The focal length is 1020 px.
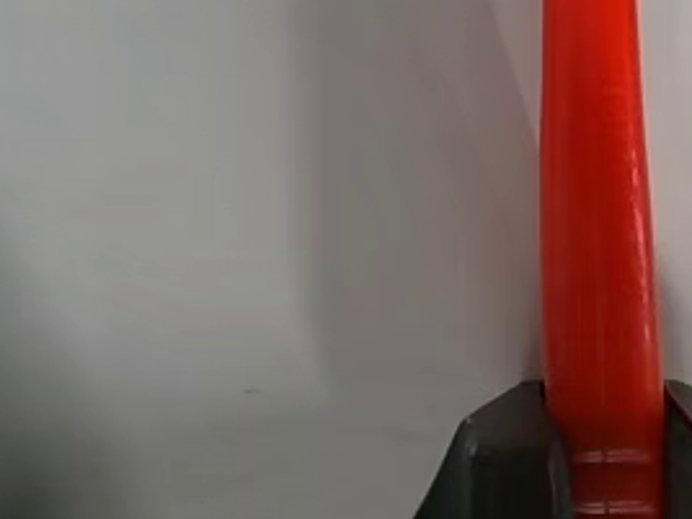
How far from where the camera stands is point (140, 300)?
0.093 metres

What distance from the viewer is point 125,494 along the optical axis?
0.095 metres

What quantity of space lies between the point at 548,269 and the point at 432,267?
0.011 metres

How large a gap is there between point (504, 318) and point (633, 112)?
0.022 metres

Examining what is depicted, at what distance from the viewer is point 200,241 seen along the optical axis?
9.3cm

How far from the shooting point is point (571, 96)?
0.284 ft

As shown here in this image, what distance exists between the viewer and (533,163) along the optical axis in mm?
92

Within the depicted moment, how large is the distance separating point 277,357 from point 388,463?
0.014 metres

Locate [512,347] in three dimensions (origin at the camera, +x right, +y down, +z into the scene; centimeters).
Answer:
(1.5, 0.8, 9.4)

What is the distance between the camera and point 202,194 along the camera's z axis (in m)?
0.092

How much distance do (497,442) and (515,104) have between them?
0.030m

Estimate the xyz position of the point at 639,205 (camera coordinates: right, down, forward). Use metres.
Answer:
(0.025, -0.005, 0.086)

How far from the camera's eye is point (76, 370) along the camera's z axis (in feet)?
0.307

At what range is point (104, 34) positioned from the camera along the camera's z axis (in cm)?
9.1

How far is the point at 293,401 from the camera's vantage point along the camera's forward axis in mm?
95

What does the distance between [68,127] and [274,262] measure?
0.065ft

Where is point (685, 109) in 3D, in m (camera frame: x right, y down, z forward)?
(0.031, -0.014, 0.091)
